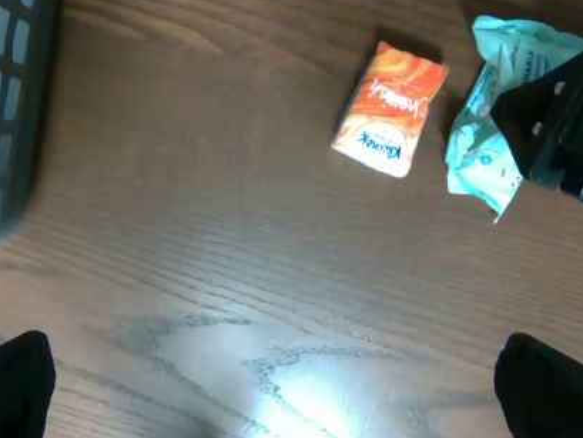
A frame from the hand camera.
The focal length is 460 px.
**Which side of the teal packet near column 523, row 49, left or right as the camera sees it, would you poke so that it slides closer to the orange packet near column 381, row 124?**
Right.

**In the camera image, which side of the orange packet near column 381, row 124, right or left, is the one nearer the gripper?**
Left.

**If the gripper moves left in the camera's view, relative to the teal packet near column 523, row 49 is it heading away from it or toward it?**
Away from it.

